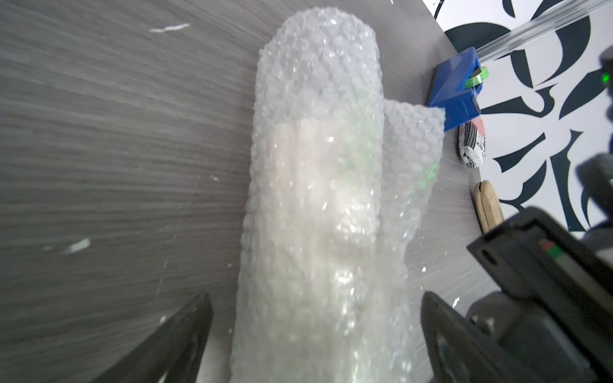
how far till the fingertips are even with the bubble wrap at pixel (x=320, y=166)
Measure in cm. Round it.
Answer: around 3 cm
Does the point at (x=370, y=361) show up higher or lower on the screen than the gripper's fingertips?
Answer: lower
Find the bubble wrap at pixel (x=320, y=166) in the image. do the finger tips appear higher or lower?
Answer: lower
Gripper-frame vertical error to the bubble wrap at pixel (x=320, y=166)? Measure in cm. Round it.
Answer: 5 cm up
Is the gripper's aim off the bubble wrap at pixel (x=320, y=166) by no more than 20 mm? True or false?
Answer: false
